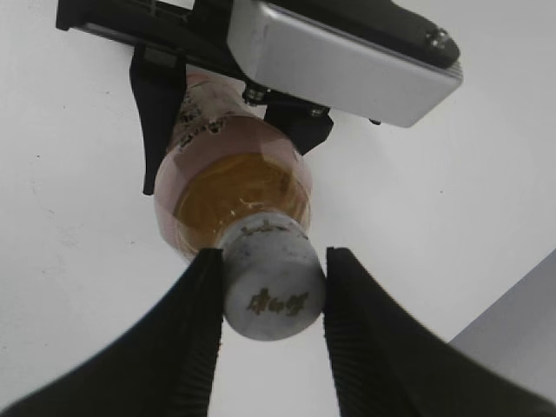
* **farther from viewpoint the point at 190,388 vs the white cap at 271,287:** The white cap at 271,287.
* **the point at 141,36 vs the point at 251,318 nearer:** The point at 251,318.
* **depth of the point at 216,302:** 4.1 inches.
